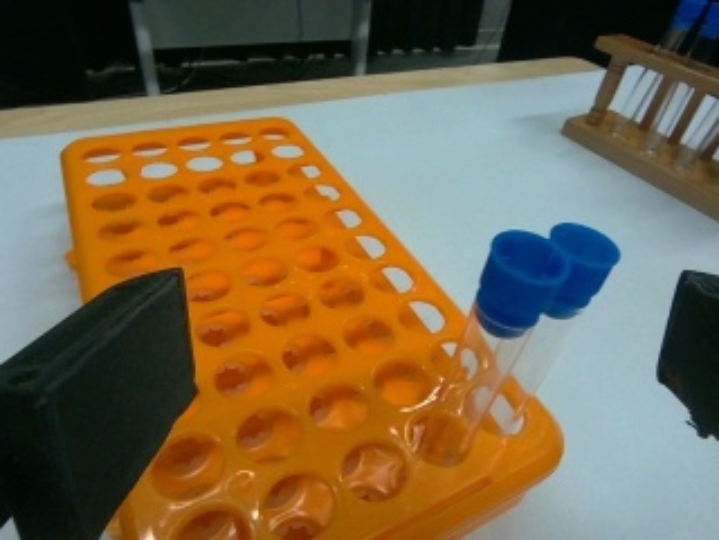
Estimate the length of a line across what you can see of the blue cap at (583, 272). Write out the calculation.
Actual size ≈ 2.0 cm
Edge pixels: (581, 308), (586, 225)
Size in pixels = √((586 − 581)² + (308 − 225)²) = 83 px
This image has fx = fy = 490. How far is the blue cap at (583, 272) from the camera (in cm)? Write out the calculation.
Distance = focal length × actual size ÷ size in pixels = 490 × 2.0 ÷ 83 = 11.8 cm
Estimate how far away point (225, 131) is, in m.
0.276
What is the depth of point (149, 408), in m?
0.071
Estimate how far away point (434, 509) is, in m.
0.130
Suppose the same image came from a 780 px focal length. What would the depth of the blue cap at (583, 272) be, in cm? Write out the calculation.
Distance = focal length × actual size ÷ size in pixels = 780 × 2.0 ÷ 83 = 18.8 cm
